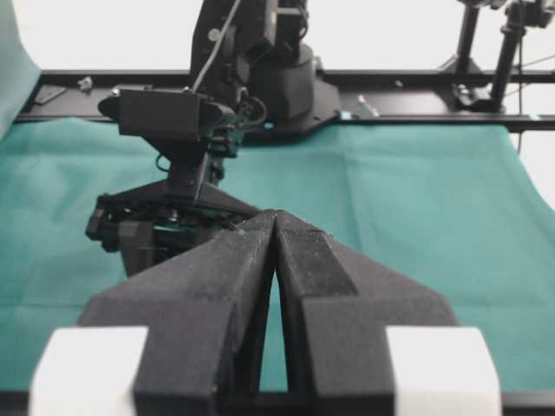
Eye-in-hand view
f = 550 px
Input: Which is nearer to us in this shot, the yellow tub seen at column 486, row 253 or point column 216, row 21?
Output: This photo doesn't show any yellow tub.
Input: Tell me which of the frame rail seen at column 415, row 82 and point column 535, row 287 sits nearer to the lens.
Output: Point column 535, row 287.
